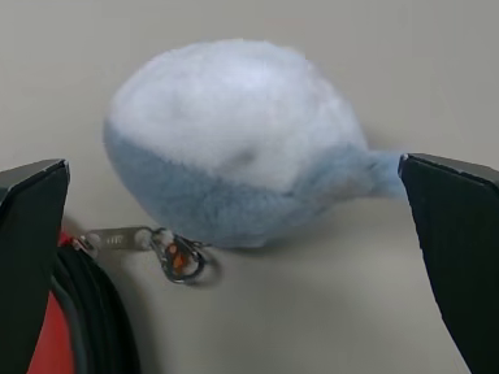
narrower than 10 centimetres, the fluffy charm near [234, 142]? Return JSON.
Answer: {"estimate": true}
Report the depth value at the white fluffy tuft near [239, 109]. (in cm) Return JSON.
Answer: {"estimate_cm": 13.5}
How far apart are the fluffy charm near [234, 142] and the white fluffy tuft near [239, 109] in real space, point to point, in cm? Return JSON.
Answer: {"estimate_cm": 0.9}
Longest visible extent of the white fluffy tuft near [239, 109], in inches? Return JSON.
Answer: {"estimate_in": 2.6}
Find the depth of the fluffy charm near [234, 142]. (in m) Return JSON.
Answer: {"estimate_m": 0.133}
